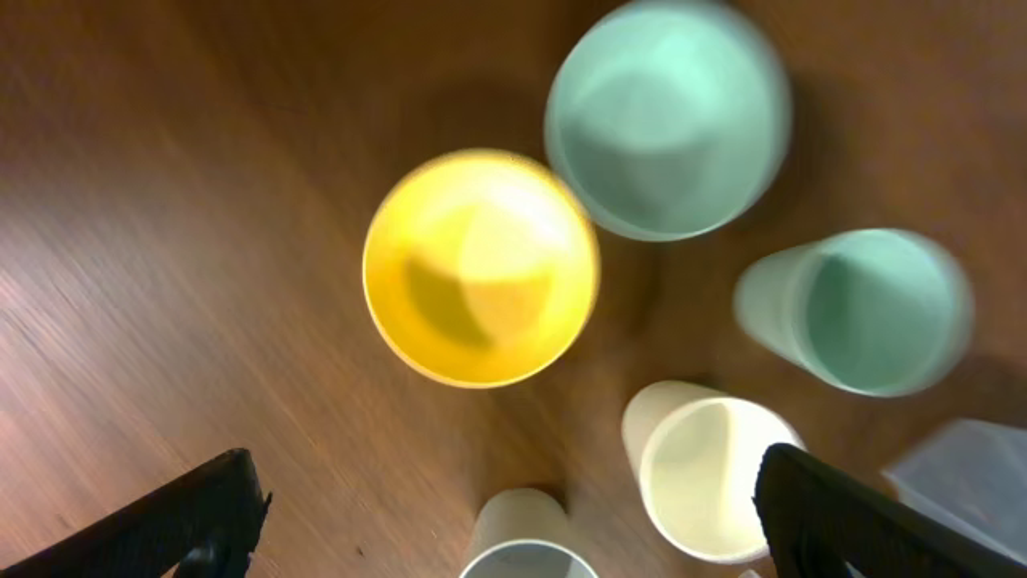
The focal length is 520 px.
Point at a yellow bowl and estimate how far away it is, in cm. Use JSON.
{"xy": [478, 248], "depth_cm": 31.1}
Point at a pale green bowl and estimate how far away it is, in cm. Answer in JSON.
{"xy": [668, 111], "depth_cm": 30.9}
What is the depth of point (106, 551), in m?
0.061
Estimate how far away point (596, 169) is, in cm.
30.8
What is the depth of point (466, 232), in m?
0.310
